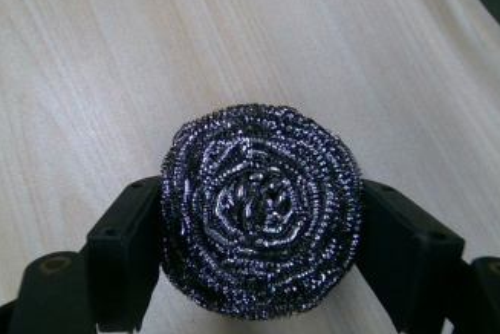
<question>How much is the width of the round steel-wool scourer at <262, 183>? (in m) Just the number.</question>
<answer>0.045</answer>
